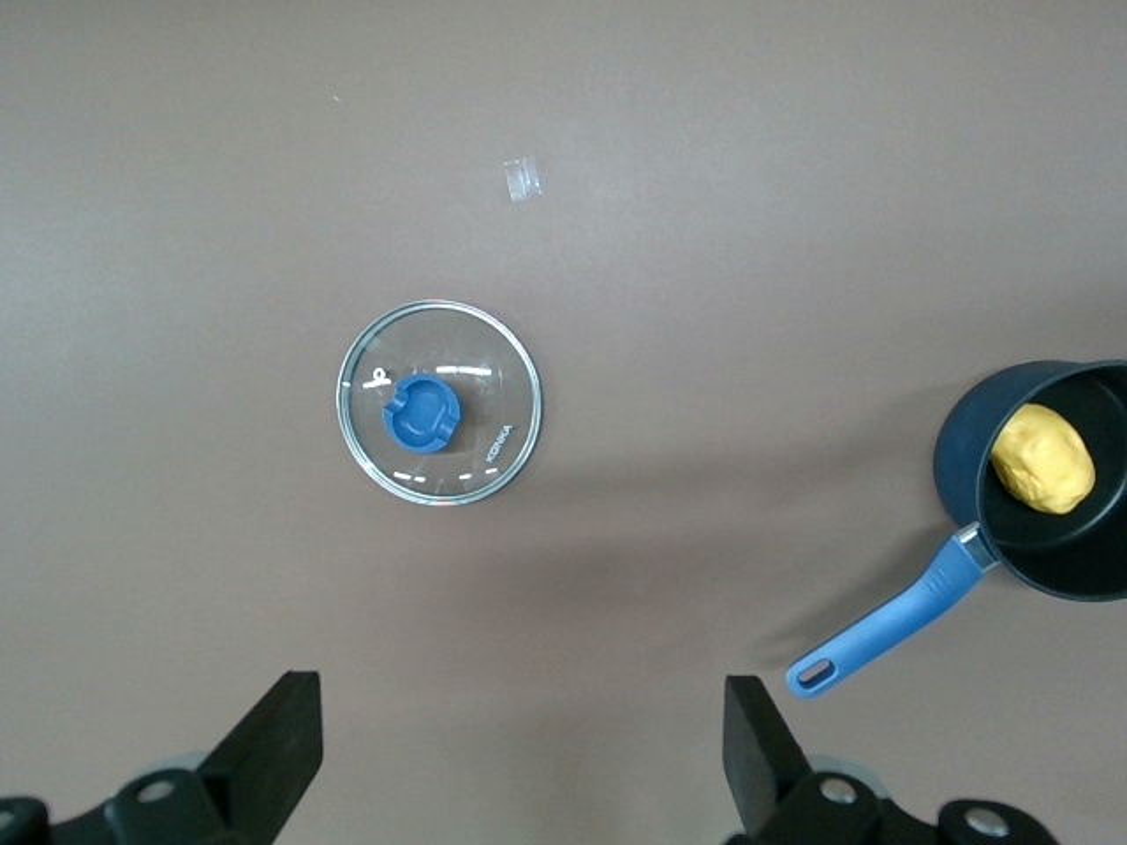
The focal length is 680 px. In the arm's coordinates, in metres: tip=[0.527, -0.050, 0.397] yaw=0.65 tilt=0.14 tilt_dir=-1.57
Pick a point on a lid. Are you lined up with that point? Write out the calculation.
Lid: pixel (441, 426)
Where the gripper would land: (597, 408)
Gap right in the picture ≈ -0.117 m
Gap up in the picture ≈ -0.003 m
Picture right, in the arm's axes = (cos(yaw), sin(yaw)) = (cos(0.65), sin(0.65)) = (0.796, 0.605)
Picture up, in the arm's axes = (-sin(yaw), cos(yaw)) = (-0.605, 0.796)
Move = gap right × picture right + gap up × picture up = -0.117 × (0.796, 0.605) + (-0.003) × (-0.605, 0.796) = (-0.091, -0.073) m
New position = tip + move = (0.527, -0.050) + (-0.091, -0.073) = (0.436, -0.123) m
Distance to move = √((-0.091)² + (-0.073)²) = 0.117 m
Lined up (within 0.02 m)? 0.117 ≥ 0.02, so no
